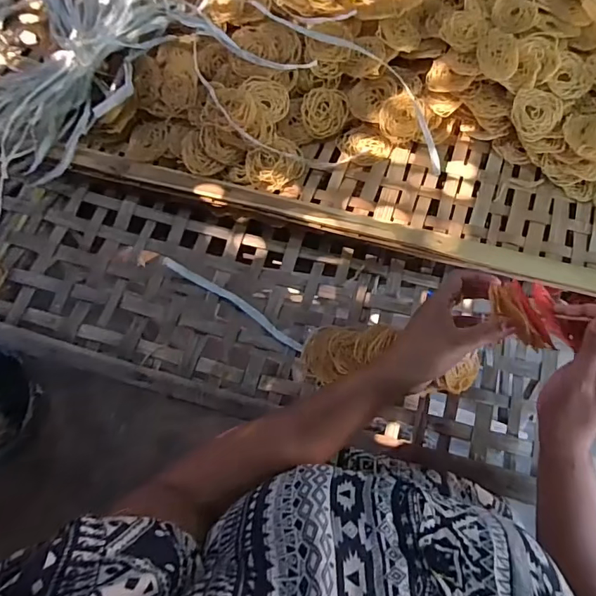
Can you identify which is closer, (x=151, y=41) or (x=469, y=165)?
(x=469, y=165)

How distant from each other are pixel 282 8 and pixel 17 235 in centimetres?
45.7

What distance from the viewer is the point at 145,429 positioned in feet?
5.33

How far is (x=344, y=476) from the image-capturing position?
1.181 feet

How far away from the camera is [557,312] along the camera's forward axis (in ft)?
1.19

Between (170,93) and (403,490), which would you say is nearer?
(403,490)

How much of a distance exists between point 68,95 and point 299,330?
0.44 meters

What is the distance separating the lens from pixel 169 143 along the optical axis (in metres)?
0.63

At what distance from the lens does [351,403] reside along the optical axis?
1.344 ft

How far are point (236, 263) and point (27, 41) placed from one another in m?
0.50

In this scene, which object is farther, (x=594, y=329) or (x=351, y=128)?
(x=351, y=128)

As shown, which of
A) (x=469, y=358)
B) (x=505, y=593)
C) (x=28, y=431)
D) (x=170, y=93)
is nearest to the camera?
(x=505, y=593)

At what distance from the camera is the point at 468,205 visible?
555mm

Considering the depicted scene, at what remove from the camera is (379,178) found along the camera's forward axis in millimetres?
591

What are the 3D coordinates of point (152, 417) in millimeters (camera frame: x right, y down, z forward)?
(-436, 372, 1631)

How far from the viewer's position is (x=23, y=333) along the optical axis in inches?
23.50

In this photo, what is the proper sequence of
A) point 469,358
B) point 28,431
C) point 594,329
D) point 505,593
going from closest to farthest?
point 505,593 → point 594,329 → point 469,358 → point 28,431

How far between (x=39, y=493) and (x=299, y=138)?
140.0 centimetres

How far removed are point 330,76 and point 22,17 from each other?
1.650 ft

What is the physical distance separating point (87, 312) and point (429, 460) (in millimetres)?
443

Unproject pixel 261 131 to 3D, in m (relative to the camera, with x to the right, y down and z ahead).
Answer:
(-0.040, -0.218, 0.601)

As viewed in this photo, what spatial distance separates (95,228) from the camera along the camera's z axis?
0.66m

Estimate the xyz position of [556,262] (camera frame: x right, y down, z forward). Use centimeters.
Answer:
(31.6, -4.3, 50.7)
